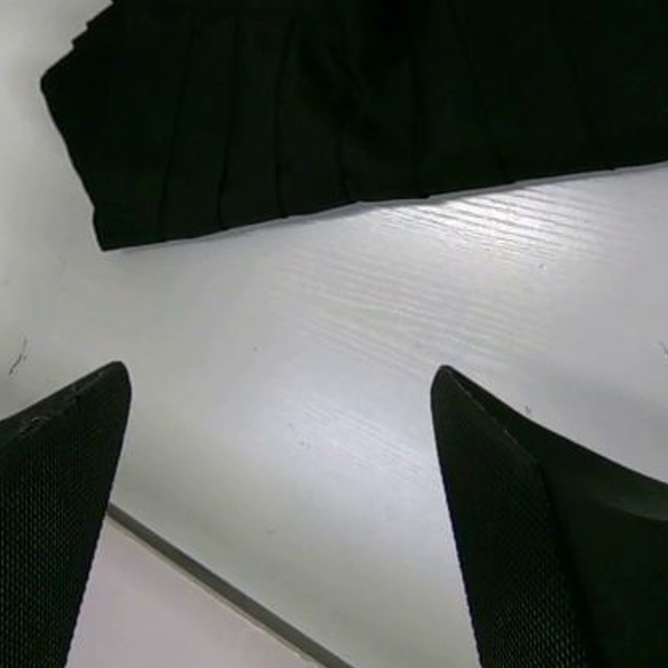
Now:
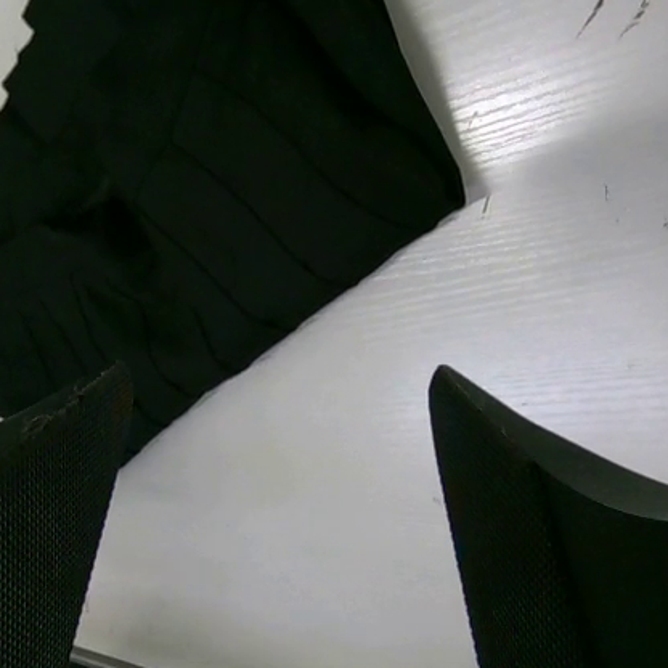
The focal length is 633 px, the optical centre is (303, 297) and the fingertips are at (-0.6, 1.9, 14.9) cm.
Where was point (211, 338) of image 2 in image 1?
[422, 147]
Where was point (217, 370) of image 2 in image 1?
[406, 183]
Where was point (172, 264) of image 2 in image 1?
[432, 59]
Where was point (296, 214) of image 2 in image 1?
[619, 70]
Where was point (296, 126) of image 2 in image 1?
out of view
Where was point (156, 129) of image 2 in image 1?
out of view
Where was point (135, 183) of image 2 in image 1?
out of view
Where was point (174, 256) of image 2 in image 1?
[445, 50]
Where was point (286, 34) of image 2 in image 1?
out of view
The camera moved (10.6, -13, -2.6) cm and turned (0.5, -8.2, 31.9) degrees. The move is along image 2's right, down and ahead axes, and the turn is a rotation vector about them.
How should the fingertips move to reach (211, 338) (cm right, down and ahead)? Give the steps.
In image 1: (422, 147)
Lens distortion: small
Corrected for the turn = (422, 147) rotated by (-0.5, 8.2, -31.9) degrees = (414, 82)
Shift in y = 82 - 338 = -256 px
Pixels from centre = 82 - 297 = -215 px
Depth = (focal length * move down - pixels from centre * move ahead) / shift = (633 * (-13) - (-215) * (-2.6)) / (-256) = (-8229 - 559) / (-256) = -8788 / (-256) = 34.3 cm
Right of the camera = (x - centre x) * depth / focal length = (211 - 303) * 34.3 / 633 = -5.0 cm
Down from the camera = (y - centre y) * depth / focal length = (338 - 297) * 34.3 / 633 = 2.2 cm
From the fingertips = (right, down, depth) - fingertips = (-5.0, 2.2, 34.3) - (-0.6, 1.9, 14.9) = (-4.4, 0.3, 19.4) cm
Between the fingers? no
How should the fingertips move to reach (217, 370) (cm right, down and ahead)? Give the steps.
In image 1: (406, 183)
Lens distortion: small
Corrected for the turn = (406, 183) rotated by (-0.5, 8.2, -31.9) degrees = (419, 123)
Shift in y = 123 - 370 = -247 px
Pixels from centre = 123 - 297 = -174 px
Depth = (focal length * move down - pixels from centre * move ahead) / shift = (633 * (-13) - (-174) * (-2.6)) / (-247) = (-8229 - 452.4) / (-247) = -8681.4 / (-247) = 35.1 cm
Right of the camera = (x - centre x) * depth / focal length = (217 - 303) * 35.1 / 633 = -4.8 cm
Down from the camera = (y - centre y) * depth / focal length = (370 - 297) * 35.1 / 633 = 4.0 cm
From the fingertips = (right, down, depth) - fingertips = (-4.8, 4.0, 35.1) - (-0.6, 1.9, 14.9) = (-4.2, 2.1, 20.2) cm
Between the fingers? no
